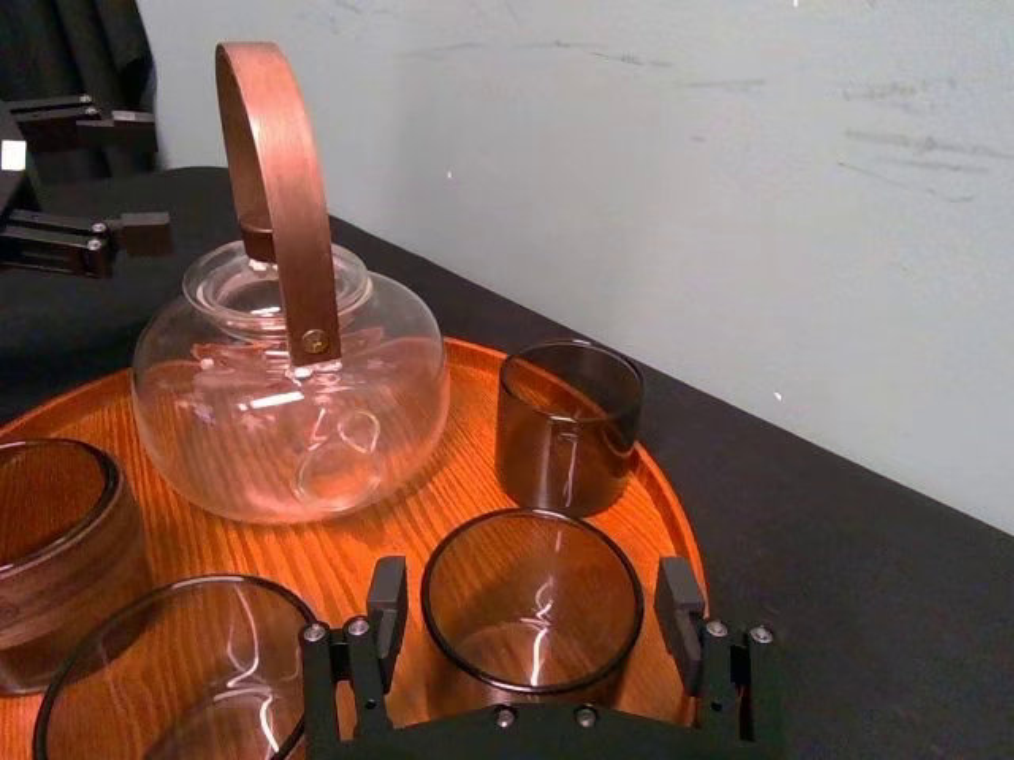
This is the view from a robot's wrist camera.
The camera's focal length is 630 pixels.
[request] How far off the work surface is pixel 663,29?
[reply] 192 mm.
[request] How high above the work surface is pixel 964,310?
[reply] 93 mm.
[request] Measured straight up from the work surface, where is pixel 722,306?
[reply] 53 mm.
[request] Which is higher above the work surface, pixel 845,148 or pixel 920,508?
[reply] Pixel 845,148.
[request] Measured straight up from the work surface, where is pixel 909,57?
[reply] 191 mm.
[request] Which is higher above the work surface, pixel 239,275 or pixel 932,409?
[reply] Pixel 239,275.
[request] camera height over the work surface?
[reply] 212 mm.
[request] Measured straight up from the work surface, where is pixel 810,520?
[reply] 0 mm.
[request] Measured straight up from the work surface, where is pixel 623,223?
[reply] 82 mm.
